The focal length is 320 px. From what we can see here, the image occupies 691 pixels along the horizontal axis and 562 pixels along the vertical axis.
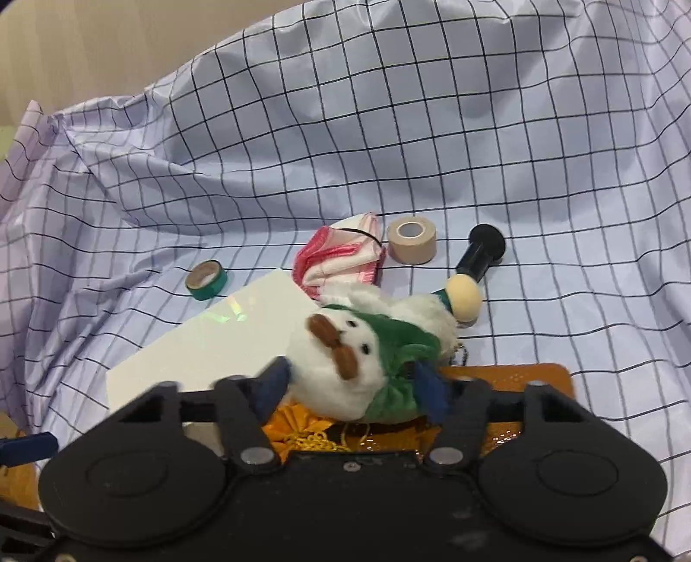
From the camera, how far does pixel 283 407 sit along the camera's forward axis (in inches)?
6.33

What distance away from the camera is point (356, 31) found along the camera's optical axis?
0.24 metres

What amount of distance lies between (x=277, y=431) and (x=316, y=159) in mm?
281

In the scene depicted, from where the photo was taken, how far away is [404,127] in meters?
0.29

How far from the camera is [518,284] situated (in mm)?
266

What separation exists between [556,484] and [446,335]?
15.7 centimetres

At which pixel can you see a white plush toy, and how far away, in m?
[346, 359], 0.118 m

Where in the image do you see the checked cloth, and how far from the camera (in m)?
(432,130), 0.290 m

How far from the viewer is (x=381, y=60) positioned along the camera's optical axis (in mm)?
256

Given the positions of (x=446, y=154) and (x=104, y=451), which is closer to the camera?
(x=104, y=451)

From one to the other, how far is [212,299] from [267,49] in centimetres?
27.4

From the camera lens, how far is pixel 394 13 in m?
0.23

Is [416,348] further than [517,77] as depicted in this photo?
No

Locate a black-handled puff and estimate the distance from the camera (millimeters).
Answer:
(480, 255), 270 millimeters

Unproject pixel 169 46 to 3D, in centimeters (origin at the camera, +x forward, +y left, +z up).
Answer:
(28.2, 24.1, 30.8)

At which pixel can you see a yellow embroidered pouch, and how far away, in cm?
[302, 432], 15.1 cm

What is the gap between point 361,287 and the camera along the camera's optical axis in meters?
0.21

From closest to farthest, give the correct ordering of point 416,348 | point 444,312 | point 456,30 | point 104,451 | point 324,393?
point 104,451, point 324,393, point 416,348, point 444,312, point 456,30

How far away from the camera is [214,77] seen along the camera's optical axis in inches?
10.85

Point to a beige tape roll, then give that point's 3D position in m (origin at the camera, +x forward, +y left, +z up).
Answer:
(411, 240), at (0.295, -0.053, 0.041)

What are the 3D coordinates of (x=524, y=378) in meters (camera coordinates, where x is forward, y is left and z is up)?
(0.182, -0.109, -0.060)

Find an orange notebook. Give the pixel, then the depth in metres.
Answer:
[518,376], 0.184 metres

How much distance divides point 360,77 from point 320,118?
59mm
